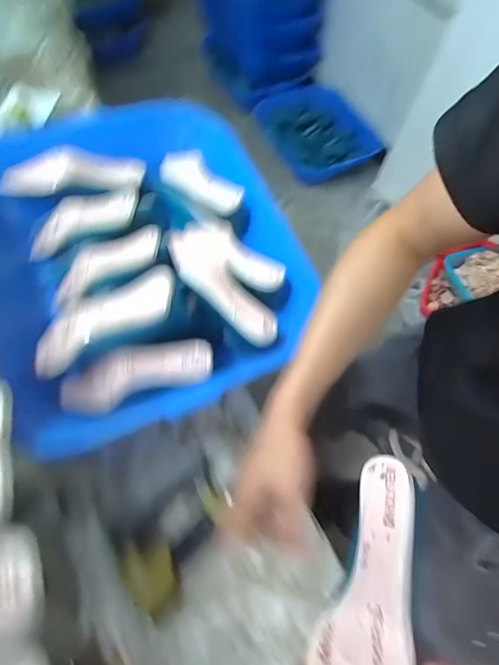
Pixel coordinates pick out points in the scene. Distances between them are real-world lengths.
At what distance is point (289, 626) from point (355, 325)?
17.76 inches

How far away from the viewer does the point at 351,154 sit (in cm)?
156.7

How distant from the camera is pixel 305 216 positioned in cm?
161.8

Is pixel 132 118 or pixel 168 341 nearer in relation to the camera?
pixel 168 341

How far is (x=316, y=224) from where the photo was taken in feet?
5.329

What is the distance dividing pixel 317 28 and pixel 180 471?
6.302 feet

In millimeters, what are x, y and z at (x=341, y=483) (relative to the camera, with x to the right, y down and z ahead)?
(276, 452, 1005)

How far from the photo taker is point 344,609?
272 mm

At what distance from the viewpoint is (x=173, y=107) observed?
64.3 cm

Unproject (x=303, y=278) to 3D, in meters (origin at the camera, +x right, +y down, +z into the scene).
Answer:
(0.092, -0.092, 0.570)

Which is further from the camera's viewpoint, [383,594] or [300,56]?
[300,56]

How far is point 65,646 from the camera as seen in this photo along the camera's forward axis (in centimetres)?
44.8

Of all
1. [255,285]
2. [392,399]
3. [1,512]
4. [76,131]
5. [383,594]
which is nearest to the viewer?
[1,512]

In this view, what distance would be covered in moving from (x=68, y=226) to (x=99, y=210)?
65 mm

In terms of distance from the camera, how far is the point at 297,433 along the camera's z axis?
0.349 m

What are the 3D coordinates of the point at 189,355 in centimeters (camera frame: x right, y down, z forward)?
(-9.5, 3.6, 53.0)

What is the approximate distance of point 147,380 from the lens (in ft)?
1.673

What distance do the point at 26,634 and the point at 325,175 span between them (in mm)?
1743

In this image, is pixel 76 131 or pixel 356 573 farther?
pixel 76 131

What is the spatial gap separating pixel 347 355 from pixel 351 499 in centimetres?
79.8

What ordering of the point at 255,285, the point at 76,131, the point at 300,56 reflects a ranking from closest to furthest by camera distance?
the point at 255,285 → the point at 76,131 → the point at 300,56

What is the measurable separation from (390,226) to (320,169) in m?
1.410

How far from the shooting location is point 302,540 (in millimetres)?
548
